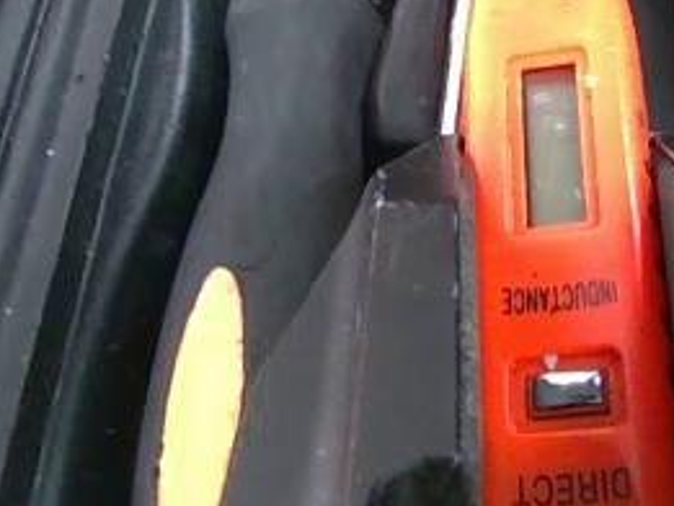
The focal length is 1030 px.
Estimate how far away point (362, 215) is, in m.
0.085
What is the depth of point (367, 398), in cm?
6.4
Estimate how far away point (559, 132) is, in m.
0.092
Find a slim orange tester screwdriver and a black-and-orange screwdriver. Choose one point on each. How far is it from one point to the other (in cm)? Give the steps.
Slim orange tester screwdriver: at (553, 249), depth: about 8.7 cm
Black-and-orange screwdriver: at (231, 375), depth: about 10.1 cm
Difference in the image plane: about 3.4 cm
Depth difference = 10.1 - 8.7 = 1.4 cm
Straight-line distance = sqrt(difference in the image plane^2 + depth difference^2) = sqrt(3.4^2 + 1.4^2) = 3.7 cm
